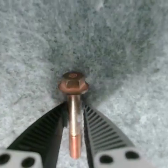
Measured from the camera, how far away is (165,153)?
150mm

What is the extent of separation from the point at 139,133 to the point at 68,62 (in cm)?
8.6

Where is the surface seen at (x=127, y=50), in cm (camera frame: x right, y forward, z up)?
(2.9, 10.9, 2.3)

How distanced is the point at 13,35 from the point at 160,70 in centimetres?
10.5

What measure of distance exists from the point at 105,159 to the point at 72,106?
1.81 inches

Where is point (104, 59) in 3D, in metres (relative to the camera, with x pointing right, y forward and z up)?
(0.014, 0.109, 0.017)

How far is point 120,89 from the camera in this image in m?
0.12

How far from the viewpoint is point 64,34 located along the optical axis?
0.10 metres

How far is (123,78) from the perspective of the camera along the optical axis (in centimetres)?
11.6

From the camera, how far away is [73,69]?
11.2 centimetres

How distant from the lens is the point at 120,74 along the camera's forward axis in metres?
0.12

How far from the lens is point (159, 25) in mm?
107

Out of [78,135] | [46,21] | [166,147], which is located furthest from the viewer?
[166,147]

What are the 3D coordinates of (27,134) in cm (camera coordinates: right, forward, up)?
(-3.4, 9.2, -3.0)

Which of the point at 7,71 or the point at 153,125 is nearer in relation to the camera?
the point at 7,71

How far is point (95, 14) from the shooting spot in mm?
98

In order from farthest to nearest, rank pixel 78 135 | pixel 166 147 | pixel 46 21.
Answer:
1. pixel 166 147
2. pixel 78 135
3. pixel 46 21

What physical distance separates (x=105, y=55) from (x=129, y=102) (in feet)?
0.14

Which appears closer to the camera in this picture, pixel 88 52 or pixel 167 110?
pixel 88 52

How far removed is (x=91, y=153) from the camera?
0.08 meters

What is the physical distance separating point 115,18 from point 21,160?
0.312ft
